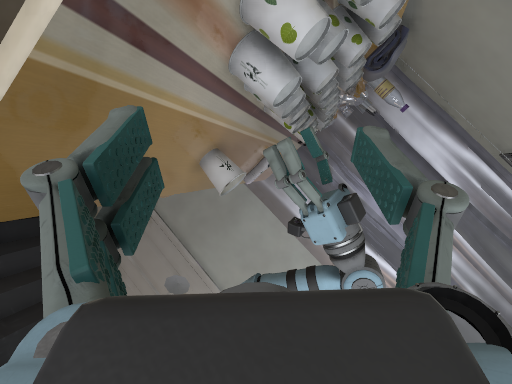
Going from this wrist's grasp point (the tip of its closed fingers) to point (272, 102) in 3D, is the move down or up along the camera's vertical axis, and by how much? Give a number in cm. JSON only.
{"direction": "up", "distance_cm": 10.0}

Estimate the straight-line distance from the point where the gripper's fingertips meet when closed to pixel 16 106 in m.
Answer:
0.21

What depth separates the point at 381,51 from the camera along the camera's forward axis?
860 millimetres

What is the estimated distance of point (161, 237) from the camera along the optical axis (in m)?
1.88

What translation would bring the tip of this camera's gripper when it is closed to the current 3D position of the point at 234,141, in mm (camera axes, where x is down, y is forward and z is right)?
(-96, 503, -47)

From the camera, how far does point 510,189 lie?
1246 millimetres

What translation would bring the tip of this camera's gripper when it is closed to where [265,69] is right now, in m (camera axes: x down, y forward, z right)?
(-0.136, 0.222, 0.012)

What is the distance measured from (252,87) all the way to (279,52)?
0.05 m

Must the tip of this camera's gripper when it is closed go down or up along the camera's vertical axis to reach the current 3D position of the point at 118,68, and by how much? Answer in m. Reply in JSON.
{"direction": "up", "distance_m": 0.095}

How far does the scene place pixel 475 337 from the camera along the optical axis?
1.26 metres

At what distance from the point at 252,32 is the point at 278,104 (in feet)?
0.31

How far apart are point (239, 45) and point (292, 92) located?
94 mm

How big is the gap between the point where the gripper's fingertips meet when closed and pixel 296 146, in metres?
1.17

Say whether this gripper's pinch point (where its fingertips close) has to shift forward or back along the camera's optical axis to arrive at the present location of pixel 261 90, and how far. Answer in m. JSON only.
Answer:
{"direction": "forward", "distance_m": 0.237}

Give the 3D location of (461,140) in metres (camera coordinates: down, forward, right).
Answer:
(-0.232, 1.285, 0.925)

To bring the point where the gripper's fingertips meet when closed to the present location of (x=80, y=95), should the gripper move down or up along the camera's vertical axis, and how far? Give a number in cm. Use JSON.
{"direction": "up", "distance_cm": 6.9}

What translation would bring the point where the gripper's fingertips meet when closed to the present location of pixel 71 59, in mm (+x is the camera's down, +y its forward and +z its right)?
(-86, 88, -142)

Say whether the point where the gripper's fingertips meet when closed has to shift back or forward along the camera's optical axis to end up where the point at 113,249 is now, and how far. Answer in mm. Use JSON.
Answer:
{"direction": "back", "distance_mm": 25}

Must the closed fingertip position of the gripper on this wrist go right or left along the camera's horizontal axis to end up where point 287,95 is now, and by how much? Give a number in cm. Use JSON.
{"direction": "right", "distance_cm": 4.5}

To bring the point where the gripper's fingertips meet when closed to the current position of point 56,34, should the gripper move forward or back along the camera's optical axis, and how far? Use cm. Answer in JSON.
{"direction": "forward", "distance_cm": 6.7}
